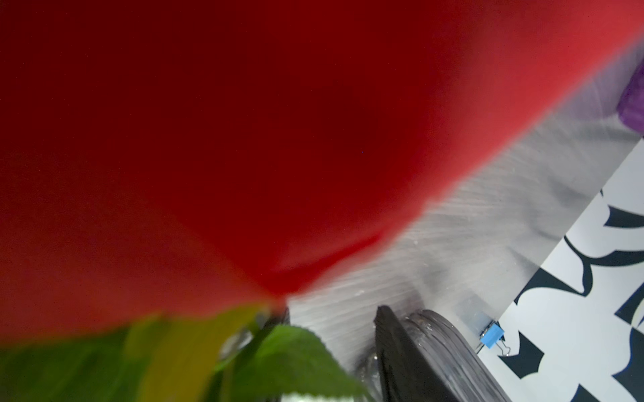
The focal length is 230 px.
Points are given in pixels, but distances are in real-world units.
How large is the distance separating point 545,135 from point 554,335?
652 millimetres

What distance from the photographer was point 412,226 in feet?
0.40

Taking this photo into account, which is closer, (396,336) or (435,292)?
(396,336)

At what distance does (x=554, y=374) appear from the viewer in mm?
539

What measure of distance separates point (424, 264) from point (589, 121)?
208mm

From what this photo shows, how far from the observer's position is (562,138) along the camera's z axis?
0.19 meters

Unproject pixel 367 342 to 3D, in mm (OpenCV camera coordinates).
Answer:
(27, 105, 168)

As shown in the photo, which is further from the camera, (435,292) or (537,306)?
(537,306)

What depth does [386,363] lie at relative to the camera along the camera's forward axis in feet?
0.26

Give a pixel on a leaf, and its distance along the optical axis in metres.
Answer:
[289, 358], 0.073 metres

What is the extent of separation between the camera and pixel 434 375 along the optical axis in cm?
6.1

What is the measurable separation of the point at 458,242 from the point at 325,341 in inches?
4.61

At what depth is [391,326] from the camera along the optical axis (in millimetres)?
78

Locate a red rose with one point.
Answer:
(244, 139)

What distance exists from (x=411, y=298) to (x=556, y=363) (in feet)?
2.22

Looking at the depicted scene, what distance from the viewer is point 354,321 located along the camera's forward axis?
0.453 ft

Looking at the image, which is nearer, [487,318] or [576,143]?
[576,143]

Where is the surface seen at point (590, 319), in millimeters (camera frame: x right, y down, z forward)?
(577, 266, 500)

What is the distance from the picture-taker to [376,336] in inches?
3.87
